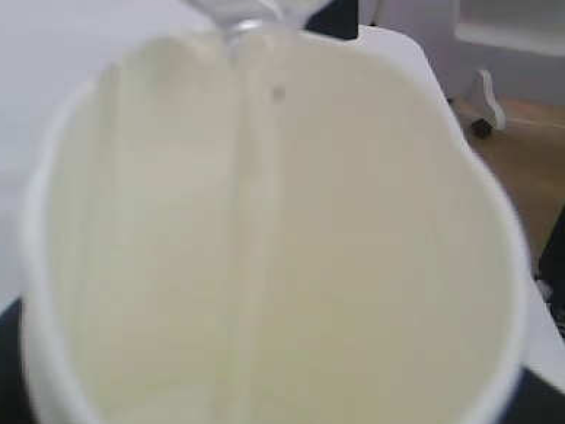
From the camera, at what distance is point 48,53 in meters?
0.372

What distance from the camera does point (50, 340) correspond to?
0.310ft

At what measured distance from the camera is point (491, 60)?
168.7 cm

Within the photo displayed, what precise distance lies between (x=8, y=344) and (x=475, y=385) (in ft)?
0.189

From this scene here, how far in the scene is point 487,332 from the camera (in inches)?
3.64

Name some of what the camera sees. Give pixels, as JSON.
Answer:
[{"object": "water", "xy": [252, 179]}]

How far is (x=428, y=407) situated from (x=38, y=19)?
37.2 centimetres

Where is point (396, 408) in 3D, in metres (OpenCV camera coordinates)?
(0.016, 0.028, 0.108)

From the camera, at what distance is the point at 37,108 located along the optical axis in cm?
32.7

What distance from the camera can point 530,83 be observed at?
175.8 cm

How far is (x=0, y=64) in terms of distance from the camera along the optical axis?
0.353 m

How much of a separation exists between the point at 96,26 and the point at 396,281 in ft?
1.125

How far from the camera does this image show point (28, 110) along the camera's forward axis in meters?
0.324

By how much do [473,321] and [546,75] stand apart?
1.792m

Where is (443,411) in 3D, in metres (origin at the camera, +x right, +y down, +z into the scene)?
(0.019, 0.023, 0.089)
